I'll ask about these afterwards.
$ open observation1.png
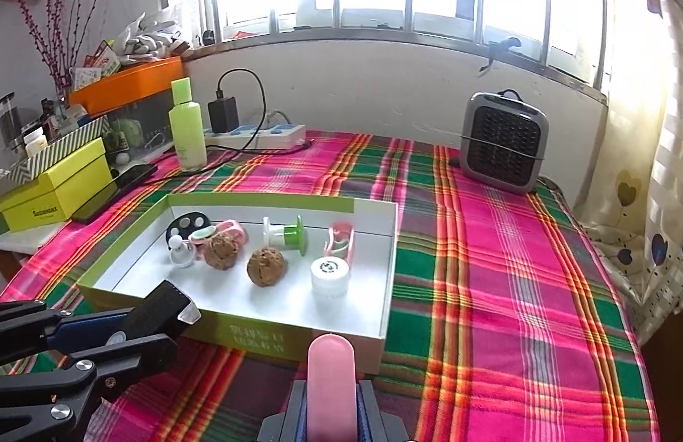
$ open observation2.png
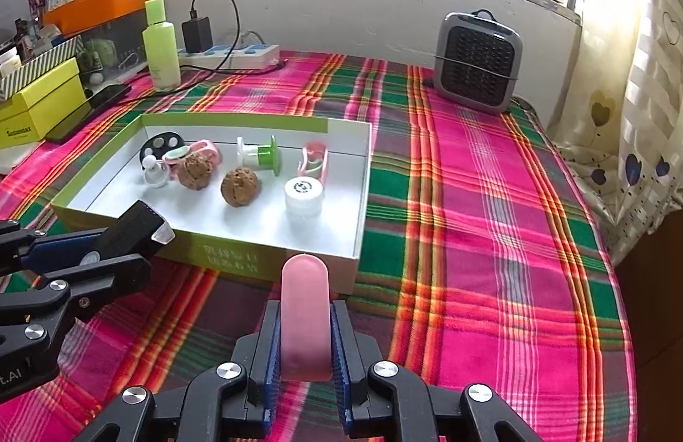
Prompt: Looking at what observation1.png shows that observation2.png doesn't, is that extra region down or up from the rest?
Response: Up

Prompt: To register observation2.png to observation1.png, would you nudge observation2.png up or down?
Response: Down

